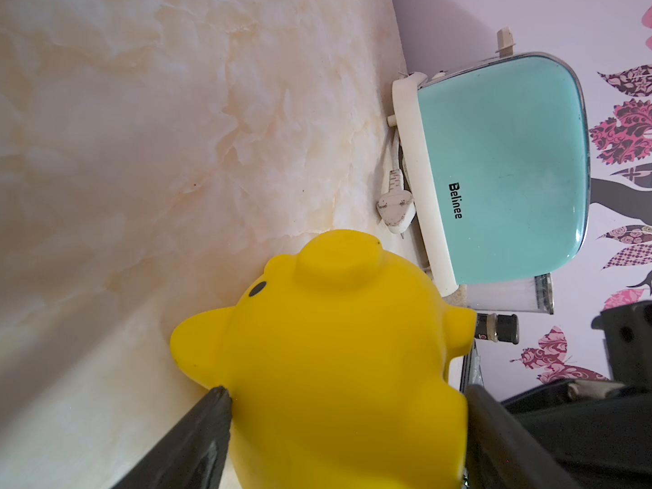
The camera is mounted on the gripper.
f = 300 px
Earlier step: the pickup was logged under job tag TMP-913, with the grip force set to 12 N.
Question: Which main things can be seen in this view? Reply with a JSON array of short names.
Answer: ["yellow pig-like figure", "black gripper", "mint green toaster", "white plug", "marbled surface", "wall with pink leaf and butterfly patterns"]

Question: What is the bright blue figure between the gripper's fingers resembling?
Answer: It's yellow, not blue; it resembles a pig.

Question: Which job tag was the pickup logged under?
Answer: The pickup was logged under job tag TMP-913.

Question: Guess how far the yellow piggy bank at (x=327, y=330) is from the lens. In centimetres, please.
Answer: 9.8 cm

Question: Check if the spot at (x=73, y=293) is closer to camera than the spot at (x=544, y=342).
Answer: yes

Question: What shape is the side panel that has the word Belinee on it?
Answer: A rectangle with rounded corners

